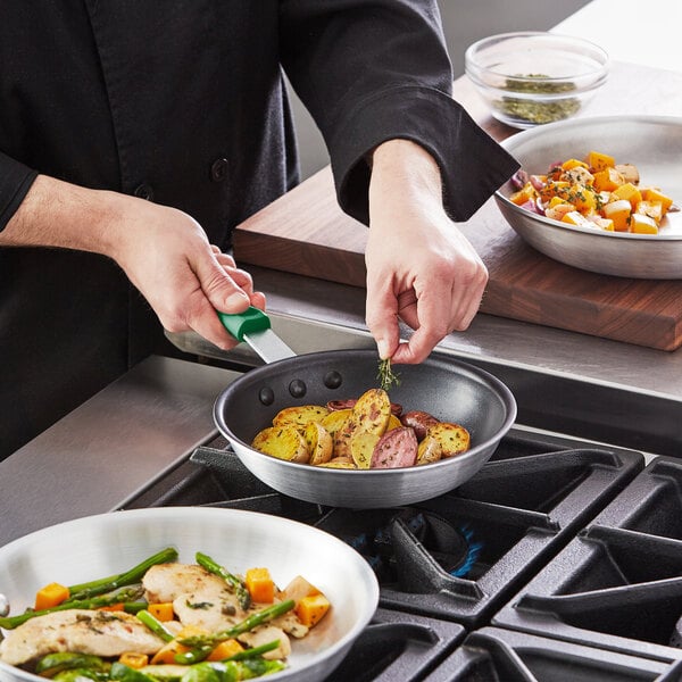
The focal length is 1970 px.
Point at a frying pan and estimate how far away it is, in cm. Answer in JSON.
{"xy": [352, 381], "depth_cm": 142.9}
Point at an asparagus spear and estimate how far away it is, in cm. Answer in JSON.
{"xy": [240, 625], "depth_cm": 114.7}
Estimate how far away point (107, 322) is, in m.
1.692
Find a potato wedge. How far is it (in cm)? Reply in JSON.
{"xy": [364, 419], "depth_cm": 133.7}
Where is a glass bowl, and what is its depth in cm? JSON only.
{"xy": [535, 75], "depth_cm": 199.3}
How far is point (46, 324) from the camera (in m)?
1.673
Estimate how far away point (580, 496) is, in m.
1.320
